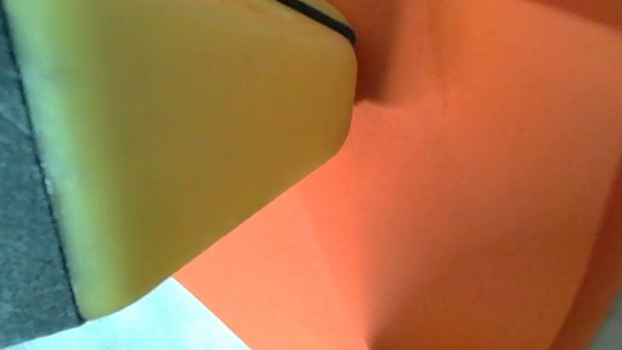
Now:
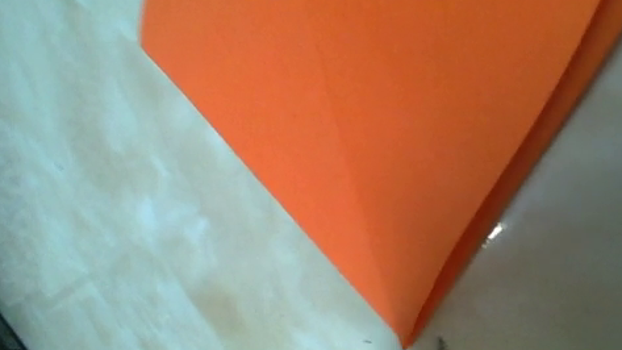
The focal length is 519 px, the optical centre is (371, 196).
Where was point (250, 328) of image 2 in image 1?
out of view
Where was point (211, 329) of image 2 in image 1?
out of view
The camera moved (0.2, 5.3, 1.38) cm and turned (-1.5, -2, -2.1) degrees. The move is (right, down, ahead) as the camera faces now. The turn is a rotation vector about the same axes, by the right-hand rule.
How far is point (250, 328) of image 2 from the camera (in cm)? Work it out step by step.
In image 1: out of view, so can't triangulate
Estimated depth ≈ 13.6 cm
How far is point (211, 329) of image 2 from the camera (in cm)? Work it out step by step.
In image 1: out of view, so can't triangulate
Estimated depth ≈ 15.2 cm
